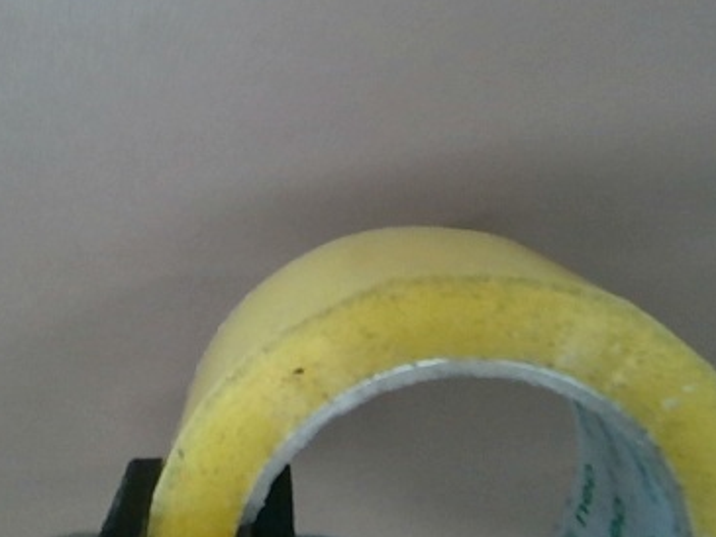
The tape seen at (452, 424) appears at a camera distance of twenty-eight centimetres.
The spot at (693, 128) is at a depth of twenty-six centimetres.
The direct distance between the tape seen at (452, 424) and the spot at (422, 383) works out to two centimetres.
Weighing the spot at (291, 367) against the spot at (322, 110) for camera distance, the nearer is the spot at (291, 367).
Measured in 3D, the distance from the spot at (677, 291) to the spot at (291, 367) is nineteen centimetres.
